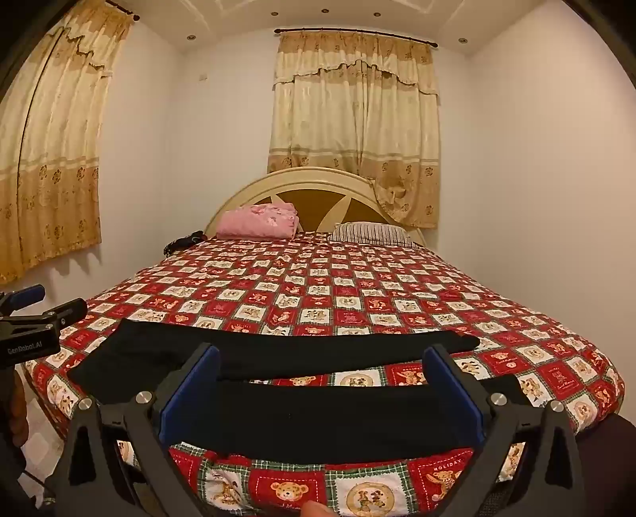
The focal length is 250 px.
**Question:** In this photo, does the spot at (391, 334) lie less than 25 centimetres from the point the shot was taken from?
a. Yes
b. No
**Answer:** b

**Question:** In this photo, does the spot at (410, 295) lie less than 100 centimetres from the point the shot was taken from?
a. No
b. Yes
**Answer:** b

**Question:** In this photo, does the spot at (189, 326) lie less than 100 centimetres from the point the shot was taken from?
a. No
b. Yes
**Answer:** b

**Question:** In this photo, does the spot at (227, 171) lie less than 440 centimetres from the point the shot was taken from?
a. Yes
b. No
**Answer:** a

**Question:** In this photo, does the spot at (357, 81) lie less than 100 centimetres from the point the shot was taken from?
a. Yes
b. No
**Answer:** b

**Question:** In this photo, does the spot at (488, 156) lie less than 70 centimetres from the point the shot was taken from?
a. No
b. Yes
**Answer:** a

